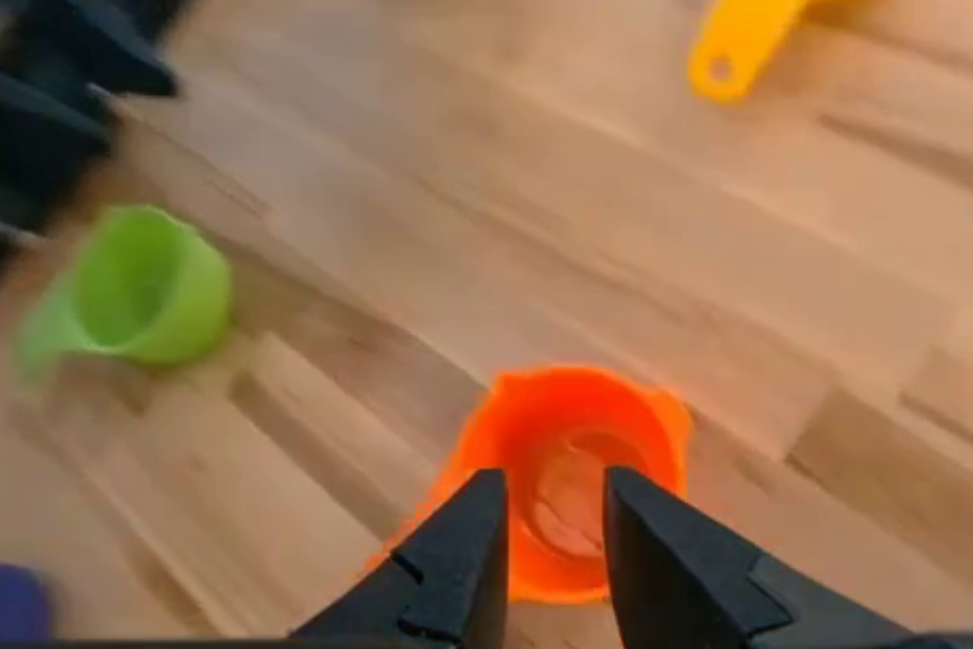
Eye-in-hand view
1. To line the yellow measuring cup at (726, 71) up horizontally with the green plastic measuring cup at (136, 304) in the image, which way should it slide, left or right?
left
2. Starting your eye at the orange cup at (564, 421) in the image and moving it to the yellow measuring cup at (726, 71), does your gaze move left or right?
right
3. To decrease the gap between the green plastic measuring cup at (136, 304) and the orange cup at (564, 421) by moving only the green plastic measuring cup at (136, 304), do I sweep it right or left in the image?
right
